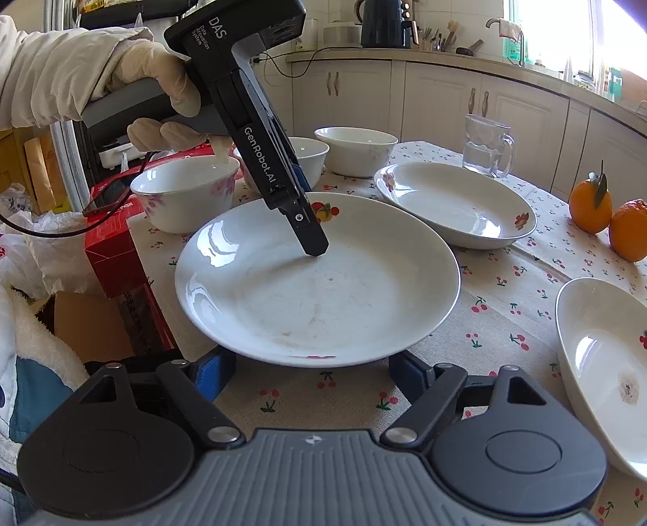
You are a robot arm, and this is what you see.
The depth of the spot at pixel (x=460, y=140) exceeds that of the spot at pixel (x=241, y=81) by 0.93 m.
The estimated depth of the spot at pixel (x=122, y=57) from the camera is 0.14 m.
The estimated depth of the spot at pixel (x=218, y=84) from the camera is 0.14 m.
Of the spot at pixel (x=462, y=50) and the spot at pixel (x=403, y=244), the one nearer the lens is the spot at pixel (x=403, y=244).
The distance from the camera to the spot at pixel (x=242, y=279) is 0.18 m.
